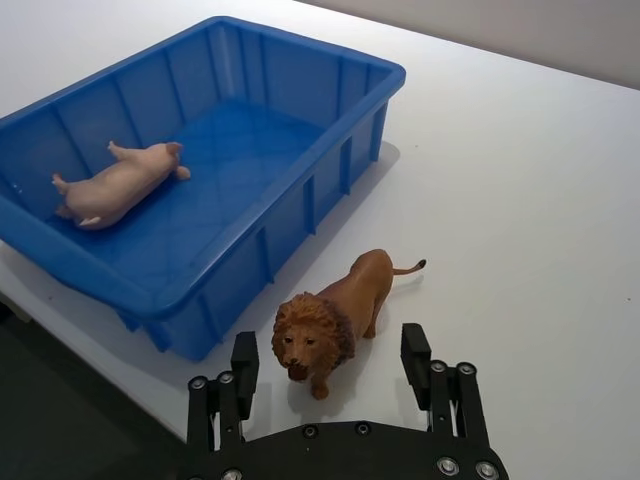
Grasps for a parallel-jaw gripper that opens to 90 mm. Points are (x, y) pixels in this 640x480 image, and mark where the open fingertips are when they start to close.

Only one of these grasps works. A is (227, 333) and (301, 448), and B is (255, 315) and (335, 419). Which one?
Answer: B

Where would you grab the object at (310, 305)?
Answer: [[295, 403], [370, 243]]

